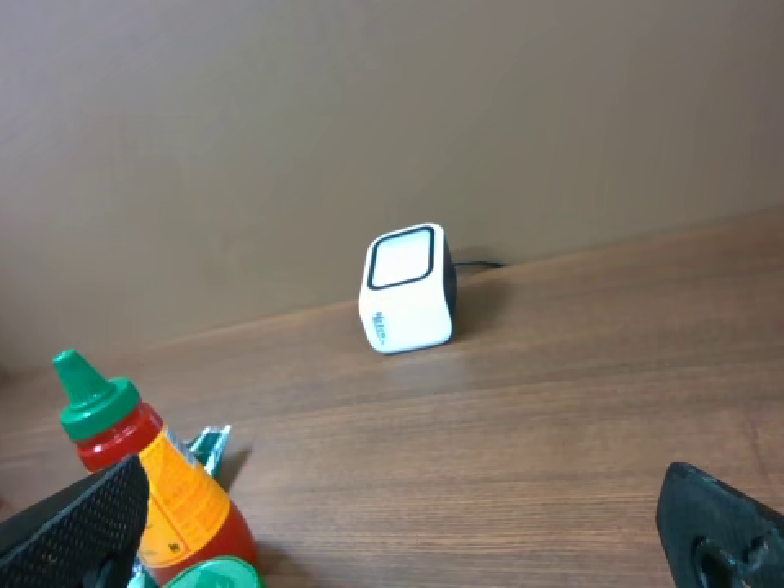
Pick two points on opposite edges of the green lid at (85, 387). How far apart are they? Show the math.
Real span ≈ 4.6 cm
Edge pixels: (63, 354), (111, 426)
Apparent span = sqrt((111 - 63)^2 + (426 - 354)^2) = 87 px
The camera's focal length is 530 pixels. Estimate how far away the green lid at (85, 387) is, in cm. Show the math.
Depth = focal length * real span / apparent span = 530 * 4.6 / 87 = 28.0 cm
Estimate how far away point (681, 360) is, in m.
0.387
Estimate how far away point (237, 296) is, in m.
0.754
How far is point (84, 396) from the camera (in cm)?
28.3
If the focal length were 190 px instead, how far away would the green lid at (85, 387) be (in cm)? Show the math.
Depth = focal length * real span / apparent span = 190 * 4.6 / 87 = 10.0 cm
